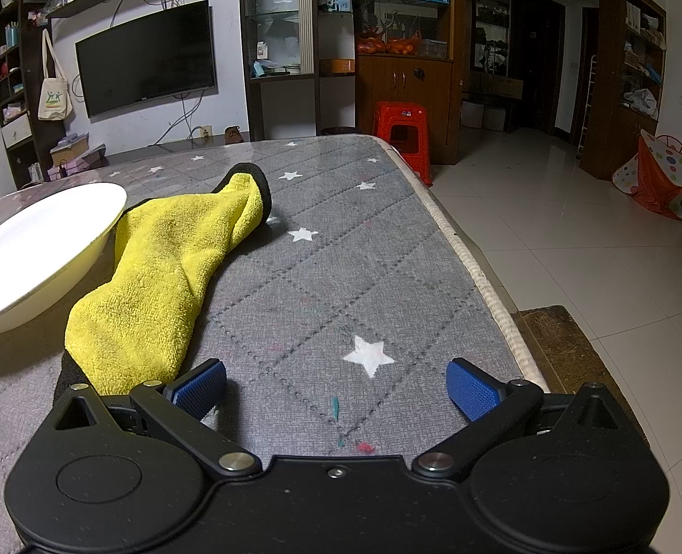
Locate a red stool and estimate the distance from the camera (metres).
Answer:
[401,131], 1.905 metres

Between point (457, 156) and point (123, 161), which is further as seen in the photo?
point (457, 156)

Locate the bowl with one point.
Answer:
[36, 249]

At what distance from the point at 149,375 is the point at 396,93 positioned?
2.261m

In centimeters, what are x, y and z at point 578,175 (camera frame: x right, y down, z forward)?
(222.8, -95.4, 252.1)

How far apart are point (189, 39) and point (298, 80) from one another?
0.788m

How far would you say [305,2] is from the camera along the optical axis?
133.0 centimetres

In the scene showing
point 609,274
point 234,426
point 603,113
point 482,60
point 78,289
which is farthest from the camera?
point 482,60

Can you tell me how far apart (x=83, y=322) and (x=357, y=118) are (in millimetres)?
2173

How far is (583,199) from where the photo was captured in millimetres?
2078

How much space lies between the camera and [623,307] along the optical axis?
3.810ft

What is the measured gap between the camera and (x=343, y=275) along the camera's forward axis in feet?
0.718

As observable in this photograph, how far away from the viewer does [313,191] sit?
1.075ft

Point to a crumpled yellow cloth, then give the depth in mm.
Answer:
(164,276), 178 mm

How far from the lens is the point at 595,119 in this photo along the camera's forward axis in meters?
2.325

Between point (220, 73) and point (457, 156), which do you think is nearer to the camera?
point (220, 73)

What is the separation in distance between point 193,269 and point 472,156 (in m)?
2.927

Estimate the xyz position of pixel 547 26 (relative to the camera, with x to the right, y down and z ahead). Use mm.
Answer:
(2718, -3289, 2913)

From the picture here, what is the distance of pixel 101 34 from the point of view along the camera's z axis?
1.407m

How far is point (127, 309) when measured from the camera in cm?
15.2
